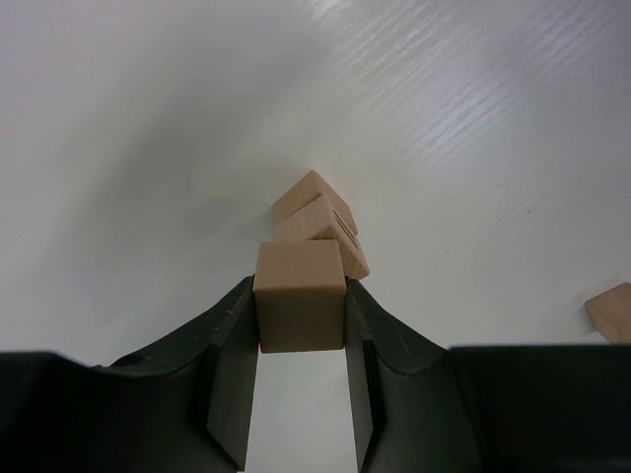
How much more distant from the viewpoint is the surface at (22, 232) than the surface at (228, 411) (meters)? ~0.108 meters
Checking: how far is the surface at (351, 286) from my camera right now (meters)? ~0.129 meters
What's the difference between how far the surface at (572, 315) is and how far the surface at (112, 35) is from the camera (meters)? ~0.109 meters
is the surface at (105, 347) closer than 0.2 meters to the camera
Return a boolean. False
